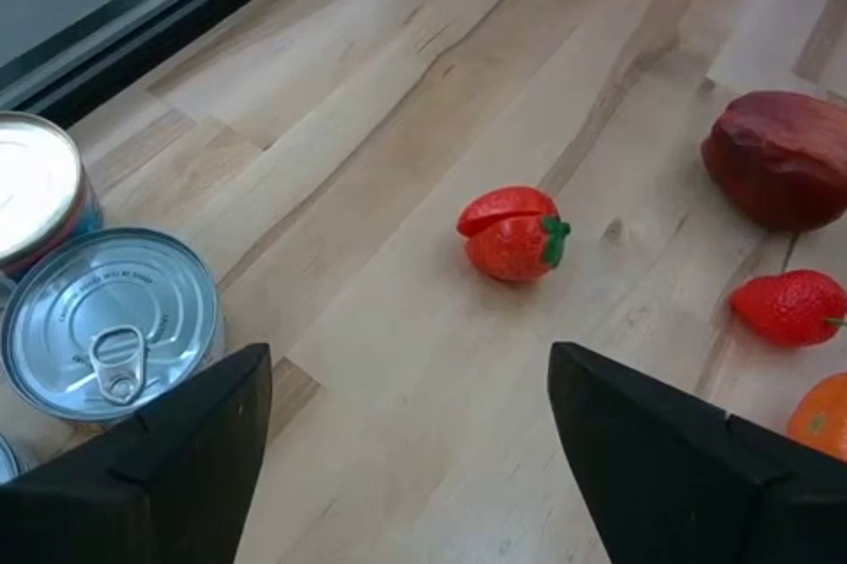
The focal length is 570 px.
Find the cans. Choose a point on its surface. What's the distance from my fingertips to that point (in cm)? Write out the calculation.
Where the fingertips would meet: at (415, 363), depth ~ 11.0 cm
Cans: at (110, 319), depth ~ 23.2 cm
Forward = object depth - fingertip depth = 23.2 - 11.0 = 12.2 cm
Right of the fingertips ~ -11.2 cm
Down from the fingertips ~ 0.3 cm
Distance = sqrt(forward**2 + right**2 + down**2) = sqrt(12.2**2 + (-11.2)**2 + 0.3**2) = 16.6 cm
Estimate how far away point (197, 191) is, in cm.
30.5
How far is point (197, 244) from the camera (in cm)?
28.8
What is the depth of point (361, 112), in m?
0.34
